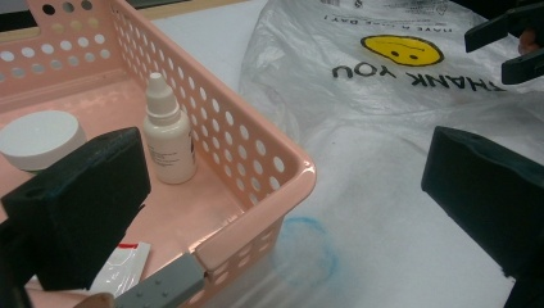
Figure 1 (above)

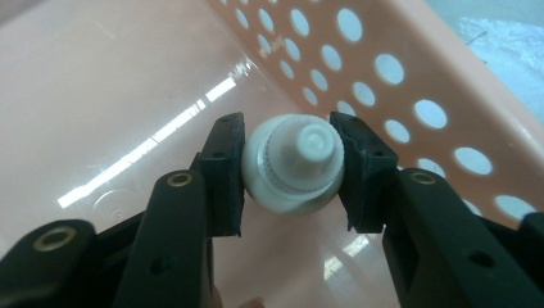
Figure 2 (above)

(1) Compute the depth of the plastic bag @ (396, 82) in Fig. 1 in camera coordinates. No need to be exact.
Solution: 34 centimeters.
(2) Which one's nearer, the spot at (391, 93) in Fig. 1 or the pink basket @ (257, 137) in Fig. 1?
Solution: The pink basket @ (257, 137) in Fig. 1.
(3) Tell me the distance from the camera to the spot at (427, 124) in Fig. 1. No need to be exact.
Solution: 29 centimeters.
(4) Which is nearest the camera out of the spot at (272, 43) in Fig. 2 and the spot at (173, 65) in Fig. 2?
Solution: The spot at (272, 43) in Fig. 2.
